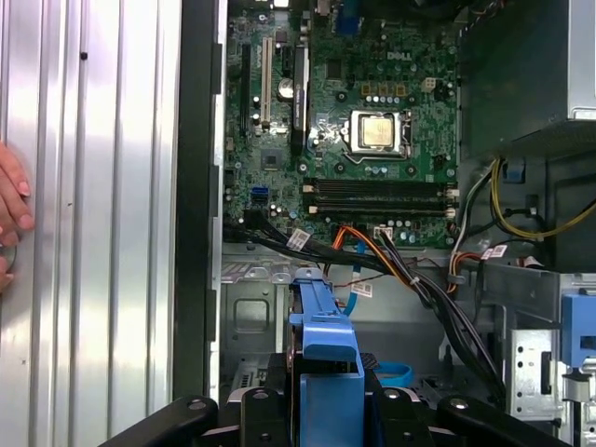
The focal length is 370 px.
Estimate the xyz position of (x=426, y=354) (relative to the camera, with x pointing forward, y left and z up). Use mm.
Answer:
(408, -145, -139)

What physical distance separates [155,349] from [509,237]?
397 millimetres

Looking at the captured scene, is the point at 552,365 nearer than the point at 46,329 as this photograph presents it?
Yes

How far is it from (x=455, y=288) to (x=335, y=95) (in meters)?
0.232

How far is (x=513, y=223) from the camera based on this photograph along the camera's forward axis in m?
0.404

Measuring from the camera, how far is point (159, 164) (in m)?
0.396

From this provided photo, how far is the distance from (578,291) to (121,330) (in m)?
0.410

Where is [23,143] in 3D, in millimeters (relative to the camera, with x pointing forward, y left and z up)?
(388, 290, 91)

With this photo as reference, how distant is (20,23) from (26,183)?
0.173 meters

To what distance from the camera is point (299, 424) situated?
109mm

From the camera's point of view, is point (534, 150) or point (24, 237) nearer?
point (534, 150)

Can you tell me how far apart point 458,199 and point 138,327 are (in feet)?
1.218

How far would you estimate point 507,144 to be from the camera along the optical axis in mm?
325

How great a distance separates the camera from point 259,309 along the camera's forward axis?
39.5 centimetres

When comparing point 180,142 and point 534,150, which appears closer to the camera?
point 180,142

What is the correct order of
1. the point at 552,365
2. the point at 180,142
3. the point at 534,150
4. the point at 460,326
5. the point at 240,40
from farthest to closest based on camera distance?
1. the point at 240,40
2. the point at 534,150
3. the point at 460,326
4. the point at 552,365
5. the point at 180,142

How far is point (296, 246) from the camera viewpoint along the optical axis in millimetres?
315

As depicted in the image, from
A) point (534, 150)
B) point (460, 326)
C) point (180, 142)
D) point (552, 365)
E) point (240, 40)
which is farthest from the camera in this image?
point (240, 40)

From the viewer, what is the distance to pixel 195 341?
0.221 meters

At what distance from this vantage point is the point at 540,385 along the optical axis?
24.4cm

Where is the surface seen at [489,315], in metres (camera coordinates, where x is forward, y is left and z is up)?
(0.332, -0.175, -0.078)

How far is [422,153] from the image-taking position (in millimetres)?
392

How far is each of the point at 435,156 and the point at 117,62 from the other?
356 millimetres
